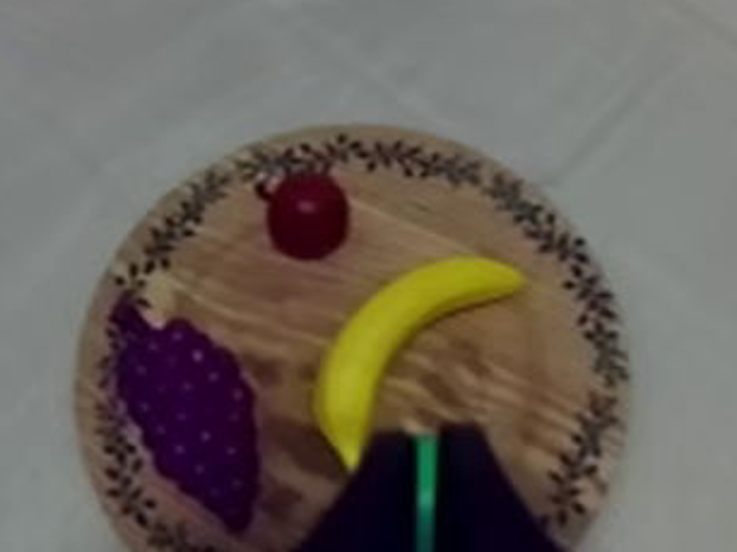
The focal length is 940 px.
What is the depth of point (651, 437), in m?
0.513
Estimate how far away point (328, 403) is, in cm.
47.7
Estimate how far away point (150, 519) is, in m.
0.458
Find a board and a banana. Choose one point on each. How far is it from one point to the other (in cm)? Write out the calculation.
Board: pixel (572, 280), depth ≈ 53.7 cm
Banana: pixel (396, 338), depth ≈ 49.3 cm
Offset in the image plane ≈ 10.2 cm
Depth offset = 53.7 − 49.3 = 4.4 cm
Distance = √(offset in the image plane² + depth offset²) = √(10.2² + 4.4²) = 11.1 cm
